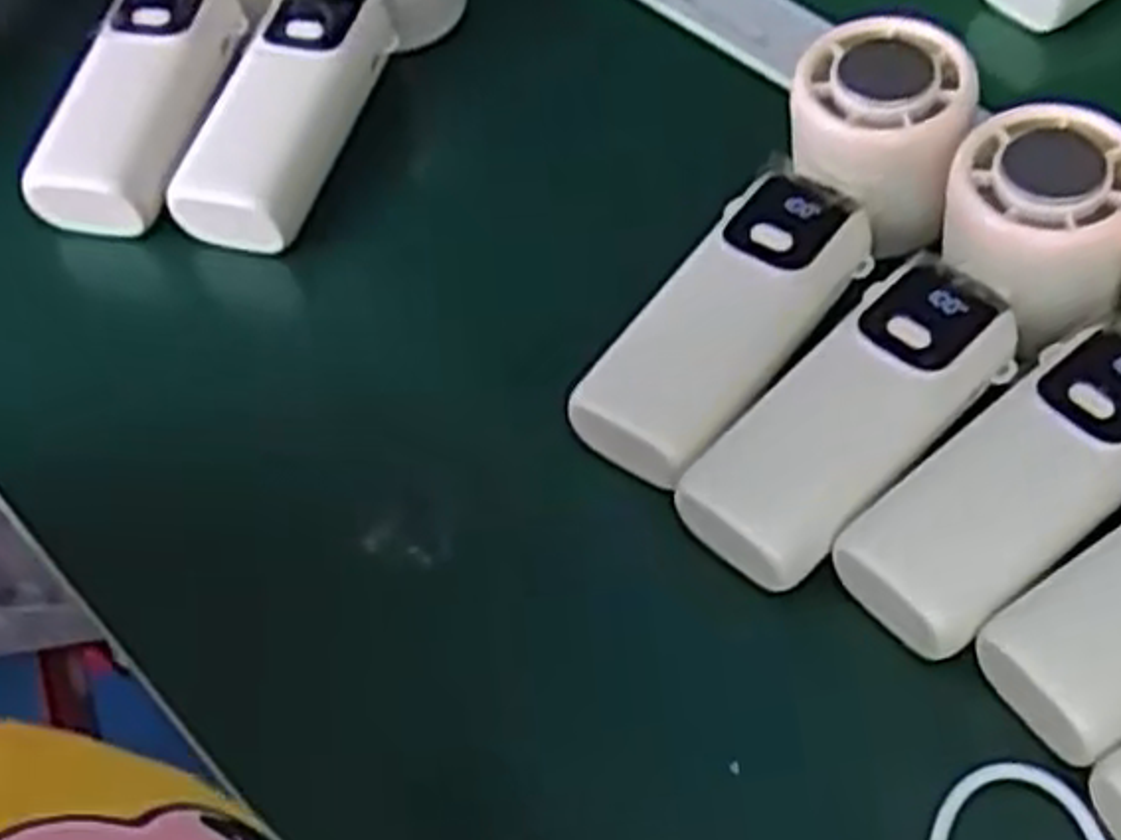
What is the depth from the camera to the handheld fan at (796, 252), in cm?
38.9
